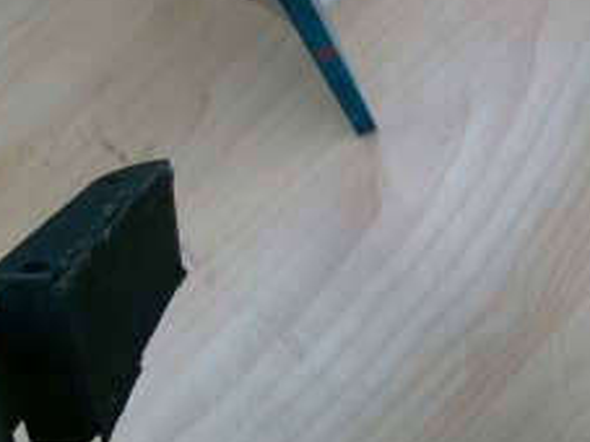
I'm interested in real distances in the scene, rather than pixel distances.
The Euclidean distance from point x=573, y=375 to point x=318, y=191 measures 11 cm.
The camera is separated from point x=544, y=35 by 21 cm.
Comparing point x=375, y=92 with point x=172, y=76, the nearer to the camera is point x=375, y=92.
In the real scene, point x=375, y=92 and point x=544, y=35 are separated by 7 cm, point to point.
